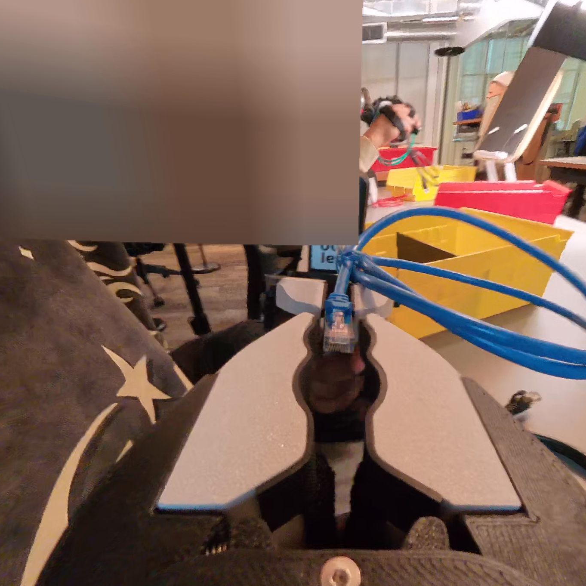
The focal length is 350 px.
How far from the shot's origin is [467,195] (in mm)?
790

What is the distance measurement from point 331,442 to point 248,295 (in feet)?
3.022

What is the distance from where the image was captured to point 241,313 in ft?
7.472

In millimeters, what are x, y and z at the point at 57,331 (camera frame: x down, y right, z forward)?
(23, -125, 206)

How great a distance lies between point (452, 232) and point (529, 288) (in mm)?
197

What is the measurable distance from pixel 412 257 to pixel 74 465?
19.42 inches

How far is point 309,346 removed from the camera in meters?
0.111

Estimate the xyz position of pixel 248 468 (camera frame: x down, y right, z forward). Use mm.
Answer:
(36, -9, 67)

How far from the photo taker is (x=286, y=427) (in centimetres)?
7.6

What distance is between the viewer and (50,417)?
0.176 m

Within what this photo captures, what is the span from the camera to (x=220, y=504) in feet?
0.201

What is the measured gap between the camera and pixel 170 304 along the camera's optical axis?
2536mm

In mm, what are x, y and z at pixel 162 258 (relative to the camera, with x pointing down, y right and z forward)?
(-271, -1135, 3380)

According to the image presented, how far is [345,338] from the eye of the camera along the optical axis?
5.34 inches

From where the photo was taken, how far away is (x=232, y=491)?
6.3 cm

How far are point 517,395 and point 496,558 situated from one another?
28.6 centimetres
